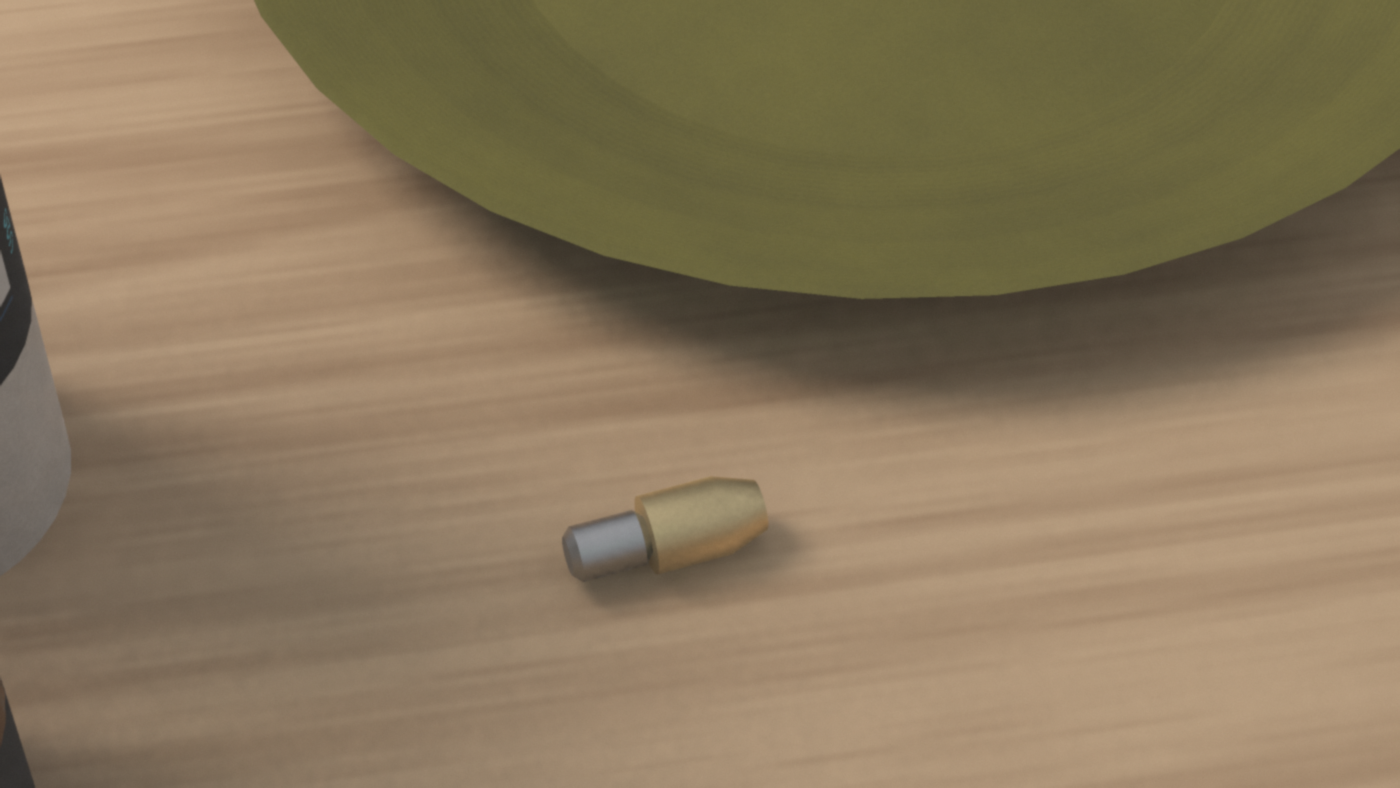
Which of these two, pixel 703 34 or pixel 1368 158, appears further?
pixel 703 34

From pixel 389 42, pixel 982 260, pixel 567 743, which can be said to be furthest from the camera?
pixel 389 42

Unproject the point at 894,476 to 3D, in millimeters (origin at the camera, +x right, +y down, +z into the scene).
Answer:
(34, 14, 539)

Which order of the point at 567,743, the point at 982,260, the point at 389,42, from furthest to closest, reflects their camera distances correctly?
the point at 389,42, the point at 982,260, the point at 567,743

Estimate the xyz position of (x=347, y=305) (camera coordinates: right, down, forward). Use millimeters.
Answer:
(-65, -16, 567)

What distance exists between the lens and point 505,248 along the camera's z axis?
0.58 meters

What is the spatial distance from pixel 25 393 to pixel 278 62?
121 millimetres

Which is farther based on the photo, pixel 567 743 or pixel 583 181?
pixel 583 181

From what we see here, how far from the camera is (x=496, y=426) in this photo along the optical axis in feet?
1.80

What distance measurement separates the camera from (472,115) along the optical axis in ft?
1.89

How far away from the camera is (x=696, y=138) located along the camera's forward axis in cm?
58.6

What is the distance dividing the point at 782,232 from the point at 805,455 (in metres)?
0.04

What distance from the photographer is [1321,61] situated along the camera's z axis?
1.927ft

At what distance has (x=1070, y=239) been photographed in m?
0.55

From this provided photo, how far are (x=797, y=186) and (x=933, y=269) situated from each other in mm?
44

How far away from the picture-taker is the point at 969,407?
0.55m

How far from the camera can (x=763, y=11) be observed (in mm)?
611

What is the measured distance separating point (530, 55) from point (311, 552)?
4.78 inches

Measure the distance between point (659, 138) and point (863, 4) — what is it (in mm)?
57

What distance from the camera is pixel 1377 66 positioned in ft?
1.90

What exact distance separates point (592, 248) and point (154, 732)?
11.3 centimetres

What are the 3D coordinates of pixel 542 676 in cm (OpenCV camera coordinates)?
(-2.6, 4.7, 51.2)
